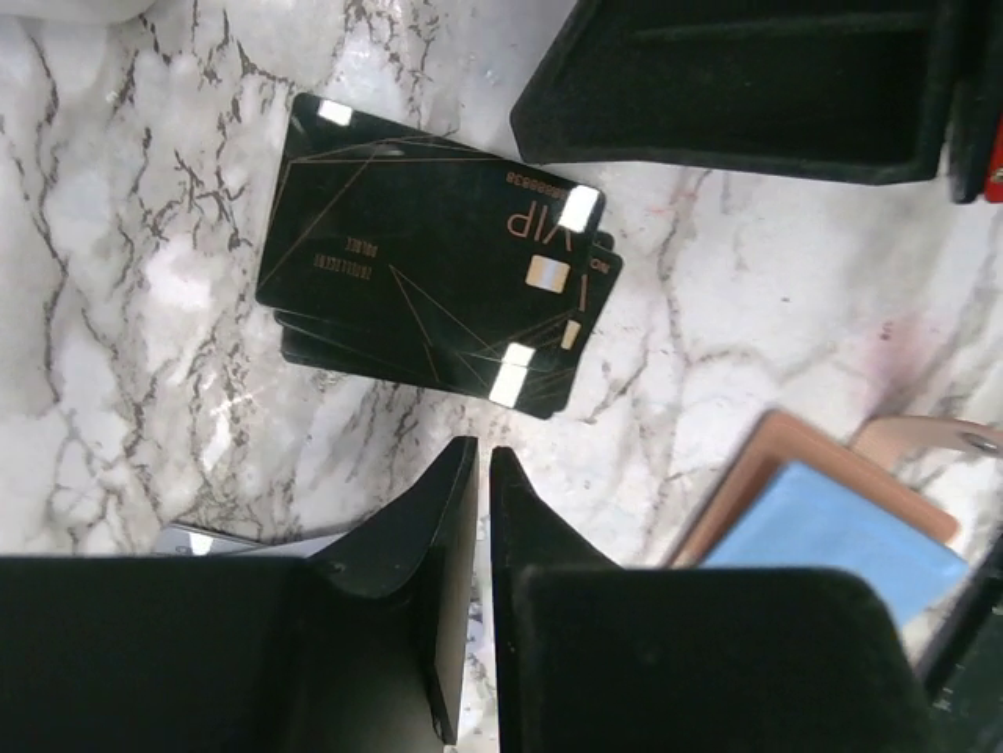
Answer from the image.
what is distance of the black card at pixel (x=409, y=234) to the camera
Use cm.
16.3 cm
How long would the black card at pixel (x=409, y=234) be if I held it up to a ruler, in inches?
3.3 in
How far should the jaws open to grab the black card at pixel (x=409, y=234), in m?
0.055 m
